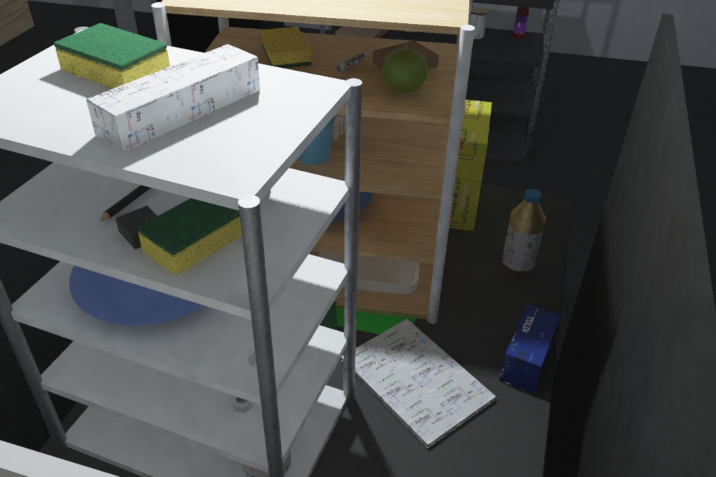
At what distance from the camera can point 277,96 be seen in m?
0.764

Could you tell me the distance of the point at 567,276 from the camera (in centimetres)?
240.7

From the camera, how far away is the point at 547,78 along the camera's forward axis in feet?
11.832

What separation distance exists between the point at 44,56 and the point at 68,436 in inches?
22.95

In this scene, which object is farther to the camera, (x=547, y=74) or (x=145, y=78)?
(x=547, y=74)

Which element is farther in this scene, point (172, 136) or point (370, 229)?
point (370, 229)

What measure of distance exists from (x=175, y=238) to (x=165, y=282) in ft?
0.156

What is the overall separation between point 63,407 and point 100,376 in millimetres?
546

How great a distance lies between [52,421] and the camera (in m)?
1.026

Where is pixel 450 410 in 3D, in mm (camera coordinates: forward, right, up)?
(1125, 150, -280)

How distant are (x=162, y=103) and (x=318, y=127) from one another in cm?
15.8

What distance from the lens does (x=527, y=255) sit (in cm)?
136.2

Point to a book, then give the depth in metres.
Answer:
(419, 382), 1.168 metres

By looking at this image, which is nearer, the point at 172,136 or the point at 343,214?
the point at 172,136

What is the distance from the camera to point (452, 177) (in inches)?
42.73

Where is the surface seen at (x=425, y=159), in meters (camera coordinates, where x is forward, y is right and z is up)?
(1.195, 0.117, 0.136)

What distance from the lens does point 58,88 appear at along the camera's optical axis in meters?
0.769

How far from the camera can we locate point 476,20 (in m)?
2.792

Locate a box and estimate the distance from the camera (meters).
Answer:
(529,348), 1.154 meters
